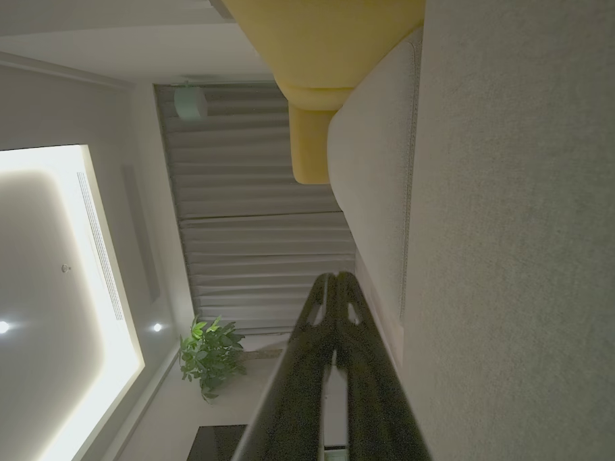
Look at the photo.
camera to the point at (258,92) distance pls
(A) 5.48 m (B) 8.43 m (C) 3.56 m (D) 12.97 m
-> C
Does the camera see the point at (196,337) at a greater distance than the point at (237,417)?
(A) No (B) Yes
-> B
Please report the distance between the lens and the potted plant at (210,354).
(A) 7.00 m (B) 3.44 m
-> B
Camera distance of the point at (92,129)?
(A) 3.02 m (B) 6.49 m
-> A
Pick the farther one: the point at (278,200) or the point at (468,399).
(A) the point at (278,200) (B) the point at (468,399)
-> A
